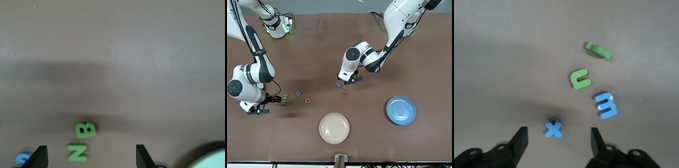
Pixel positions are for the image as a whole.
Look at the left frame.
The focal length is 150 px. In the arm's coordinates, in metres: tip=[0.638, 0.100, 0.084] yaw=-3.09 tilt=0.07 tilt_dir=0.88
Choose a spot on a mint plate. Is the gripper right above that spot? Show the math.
Mint plate: pixel (207, 167)
Spot straight below the gripper: (97, 120)
Gap right in the image ≈ 0.187 m
Gap up in the image ≈ -0.085 m
Image right, in the arm's axes = (cos(yaw), sin(yaw)) = (cos(-3.09), sin(-3.09)) = (-0.999, -0.052)
Image up, in the arm's axes = (-sin(yaw), cos(yaw)) = (0.052, -0.999)
Move = gap right × image right + gap up × image up = 0.187 × (-0.999, -0.052) + (-0.085) × (0.052, -0.999) = (-0.191, 0.075) m
Target = tip + move = (0.638, 0.100) + (-0.191, 0.075) = (0.447, 0.175) m
Distance to move = √((-0.191)² + 0.075²) = 0.205 m
Lined up (within 0.02 m)? 0.205 ≥ 0.02, so no
